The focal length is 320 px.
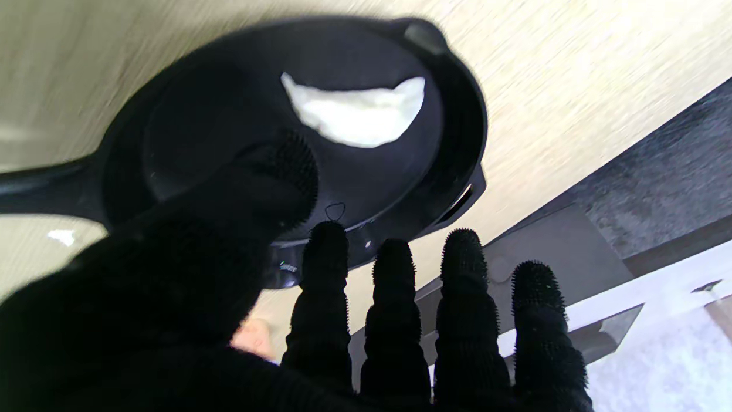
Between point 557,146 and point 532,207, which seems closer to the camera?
point 557,146

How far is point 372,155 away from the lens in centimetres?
23.6

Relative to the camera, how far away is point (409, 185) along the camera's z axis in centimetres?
28.2

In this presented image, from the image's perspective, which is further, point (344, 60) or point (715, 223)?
point (715, 223)

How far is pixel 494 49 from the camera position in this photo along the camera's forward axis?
20.1 centimetres

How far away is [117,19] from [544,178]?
0.402 metres

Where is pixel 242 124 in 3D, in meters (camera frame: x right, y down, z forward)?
(-0.068, -0.045, 0.179)

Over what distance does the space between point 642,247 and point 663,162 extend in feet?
0.389

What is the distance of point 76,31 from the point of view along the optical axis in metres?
0.122

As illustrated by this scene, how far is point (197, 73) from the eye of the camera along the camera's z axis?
0.148 meters

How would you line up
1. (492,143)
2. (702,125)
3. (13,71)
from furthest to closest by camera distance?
(702,125)
(492,143)
(13,71)

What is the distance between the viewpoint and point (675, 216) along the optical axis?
0.359 metres

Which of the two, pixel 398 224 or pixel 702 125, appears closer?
pixel 398 224

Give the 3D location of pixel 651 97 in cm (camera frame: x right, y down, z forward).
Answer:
(29.1, -11.0, 31.8)

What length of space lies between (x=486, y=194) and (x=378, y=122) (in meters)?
0.213

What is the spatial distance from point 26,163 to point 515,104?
30.4 centimetres

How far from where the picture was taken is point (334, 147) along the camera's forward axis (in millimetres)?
215

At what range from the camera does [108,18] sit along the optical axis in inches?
4.84

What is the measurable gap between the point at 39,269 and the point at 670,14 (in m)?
0.482

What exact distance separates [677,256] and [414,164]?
32.5 cm

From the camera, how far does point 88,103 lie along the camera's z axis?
0.470 feet

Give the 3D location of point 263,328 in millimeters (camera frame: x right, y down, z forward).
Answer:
(-133, 159, 414)

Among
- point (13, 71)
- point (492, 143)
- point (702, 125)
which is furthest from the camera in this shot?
point (702, 125)
